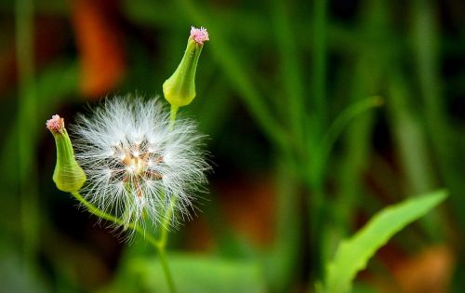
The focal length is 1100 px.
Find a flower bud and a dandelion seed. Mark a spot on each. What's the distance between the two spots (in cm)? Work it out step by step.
Flower bud: at (185, 72), depth ~ 15.4 cm
Dandelion seed: at (139, 160), depth ~ 15.5 cm
Offset in the image plane ~ 1.4 cm
Depth offset = 15.5 - 15.4 = 0.1 cm
Distance = sqrt(offset in the image plane**2 + depth offset**2) = sqrt(1.4**2 + 0.1**2) = 1.4 cm
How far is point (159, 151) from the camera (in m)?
0.158
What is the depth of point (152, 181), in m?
0.153
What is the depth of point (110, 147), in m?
0.159
